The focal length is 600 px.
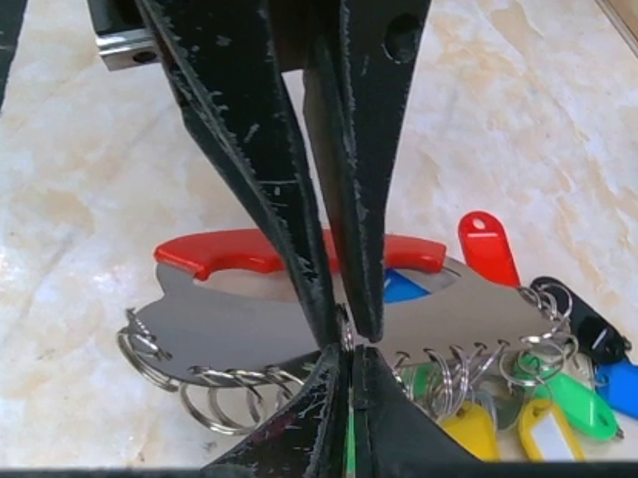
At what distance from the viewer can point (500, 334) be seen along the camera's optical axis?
196 millimetres

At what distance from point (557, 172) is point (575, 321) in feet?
0.272

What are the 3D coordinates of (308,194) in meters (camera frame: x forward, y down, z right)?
(0.132, -0.009, -0.002)

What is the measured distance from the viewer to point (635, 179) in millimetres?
302

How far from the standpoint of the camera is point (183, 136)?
10.26 inches

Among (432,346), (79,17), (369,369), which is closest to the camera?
(369,369)

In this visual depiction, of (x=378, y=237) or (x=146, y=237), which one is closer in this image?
(x=378, y=237)

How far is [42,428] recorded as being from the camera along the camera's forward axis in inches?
7.67

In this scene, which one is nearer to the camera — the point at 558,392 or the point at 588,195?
the point at 558,392

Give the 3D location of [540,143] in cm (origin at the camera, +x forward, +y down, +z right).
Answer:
(30.0, -4.8, 11.2)

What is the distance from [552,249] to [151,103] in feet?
0.616

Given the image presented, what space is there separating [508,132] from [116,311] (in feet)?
0.659

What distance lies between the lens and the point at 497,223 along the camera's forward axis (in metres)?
0.268

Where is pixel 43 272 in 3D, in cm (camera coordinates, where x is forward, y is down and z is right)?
(22.1, 1.2, -9.7)

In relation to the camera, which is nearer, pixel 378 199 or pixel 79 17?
pixel 378 199

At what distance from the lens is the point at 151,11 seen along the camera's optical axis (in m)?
0.101

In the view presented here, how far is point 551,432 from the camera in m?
0.212

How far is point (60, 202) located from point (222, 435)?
107 mm

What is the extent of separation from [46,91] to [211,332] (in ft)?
0.455

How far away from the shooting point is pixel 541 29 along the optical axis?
345 mm

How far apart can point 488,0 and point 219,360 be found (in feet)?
0.900

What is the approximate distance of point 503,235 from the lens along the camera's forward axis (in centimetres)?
26.4

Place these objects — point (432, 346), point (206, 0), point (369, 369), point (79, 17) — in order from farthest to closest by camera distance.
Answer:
point (79, 17), point (432, 346), point (369, 369), point (206, 0)
